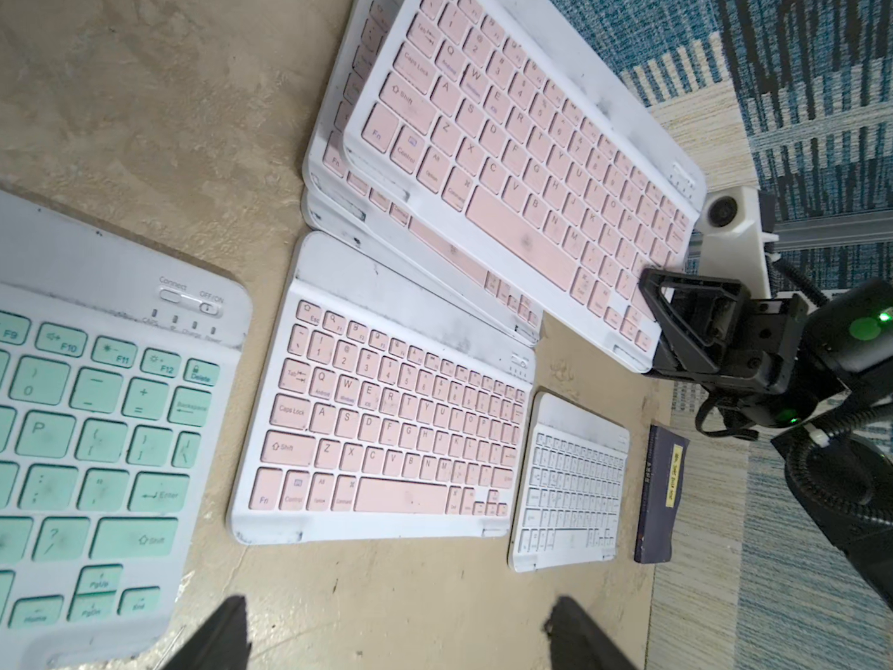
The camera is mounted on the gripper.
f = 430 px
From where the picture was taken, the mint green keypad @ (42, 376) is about 14.7 centimeters away.
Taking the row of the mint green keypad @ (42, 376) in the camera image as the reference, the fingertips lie below it.
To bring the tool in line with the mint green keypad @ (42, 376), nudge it left.
